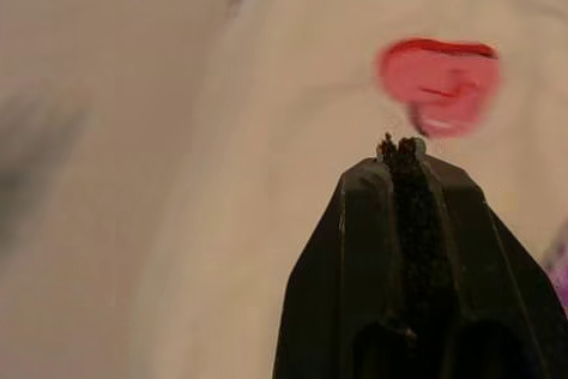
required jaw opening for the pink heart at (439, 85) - 6 cm.
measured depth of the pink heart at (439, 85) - 27 cm.
